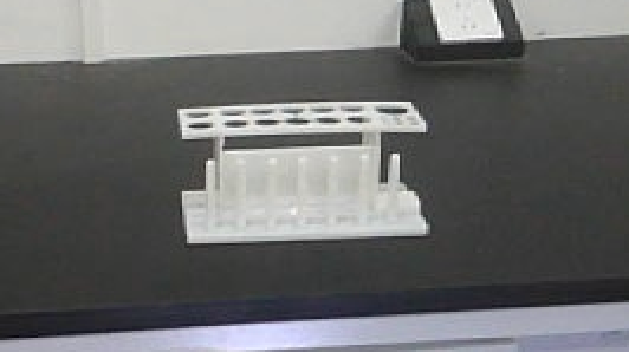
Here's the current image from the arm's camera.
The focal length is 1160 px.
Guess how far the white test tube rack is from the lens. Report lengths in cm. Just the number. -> 107.7
